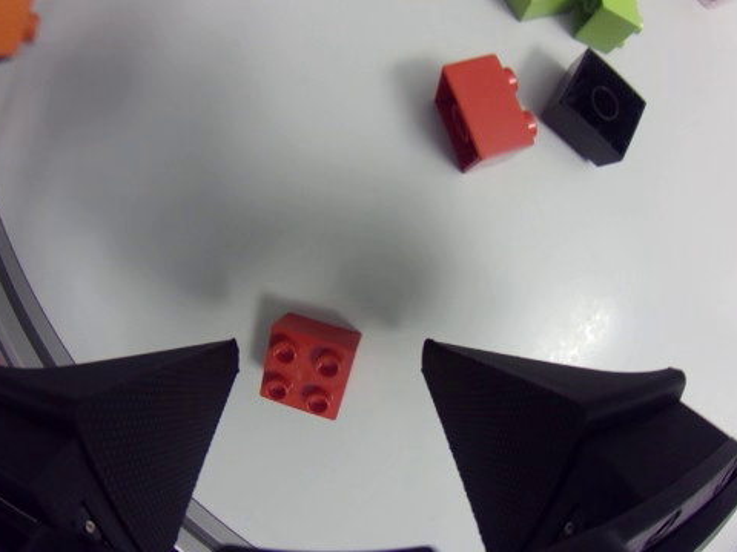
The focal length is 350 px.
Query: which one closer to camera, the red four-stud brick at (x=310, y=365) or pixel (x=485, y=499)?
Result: Pixel (x=485, y=499)
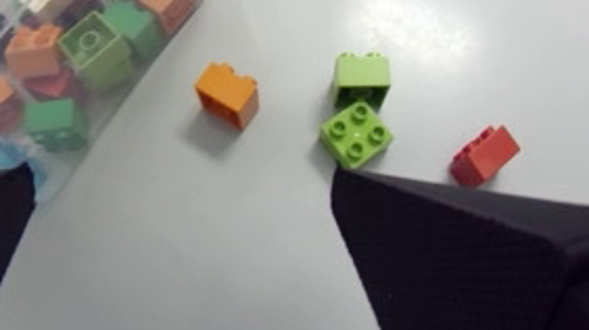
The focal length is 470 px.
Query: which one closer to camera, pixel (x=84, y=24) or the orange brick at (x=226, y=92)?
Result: Pixel (x=84, y=24)
